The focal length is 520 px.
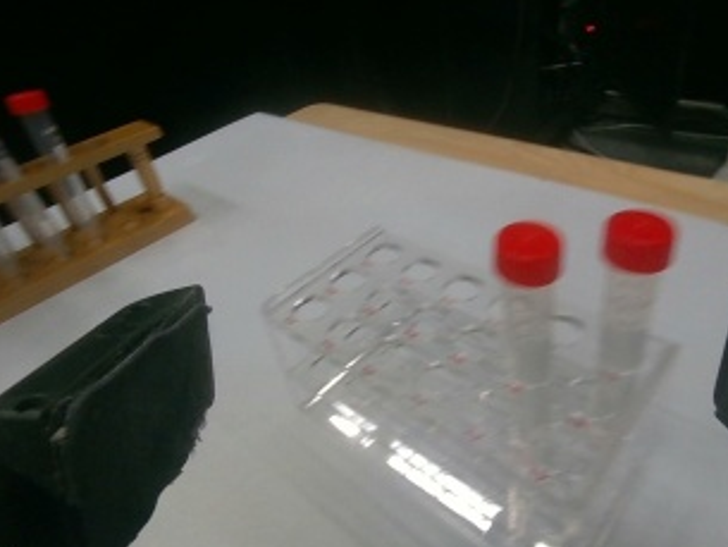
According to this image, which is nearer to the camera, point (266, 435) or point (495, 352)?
point (495, 352)

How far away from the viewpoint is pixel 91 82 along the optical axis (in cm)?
107.9

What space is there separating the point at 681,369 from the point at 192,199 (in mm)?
428

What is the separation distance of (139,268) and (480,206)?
10.75 inches

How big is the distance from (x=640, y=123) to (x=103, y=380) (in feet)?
7.100

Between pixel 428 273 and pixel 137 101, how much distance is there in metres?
1.121

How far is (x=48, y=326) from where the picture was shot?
1.247 feet

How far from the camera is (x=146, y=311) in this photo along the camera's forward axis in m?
0.078

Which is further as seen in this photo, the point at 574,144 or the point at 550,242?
the point at 574,144

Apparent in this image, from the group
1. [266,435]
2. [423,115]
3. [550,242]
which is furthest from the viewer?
[423,115]

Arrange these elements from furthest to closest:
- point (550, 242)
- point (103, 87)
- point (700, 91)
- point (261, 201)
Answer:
1. point (700, 91)
2. point (103, 87)
3. point (261, 201)
4. point (550, 242)

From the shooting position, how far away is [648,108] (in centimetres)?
161.6

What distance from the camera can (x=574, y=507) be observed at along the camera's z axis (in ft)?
0.468

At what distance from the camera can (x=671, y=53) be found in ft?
4.593

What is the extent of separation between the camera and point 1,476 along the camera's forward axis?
59 mm

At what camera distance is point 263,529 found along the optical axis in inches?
9.08

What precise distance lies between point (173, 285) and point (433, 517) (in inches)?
10.25

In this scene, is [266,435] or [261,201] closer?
[266,435]

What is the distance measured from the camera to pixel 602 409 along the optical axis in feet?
0.543

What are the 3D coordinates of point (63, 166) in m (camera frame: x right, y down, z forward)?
(-0.214, -0.077, 0.390)

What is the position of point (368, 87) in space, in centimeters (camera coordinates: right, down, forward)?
(2.0, -61.7, 172.5)

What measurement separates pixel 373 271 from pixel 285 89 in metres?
1.358

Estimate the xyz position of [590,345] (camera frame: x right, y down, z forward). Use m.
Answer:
(0.086, 0.027, 0.190)
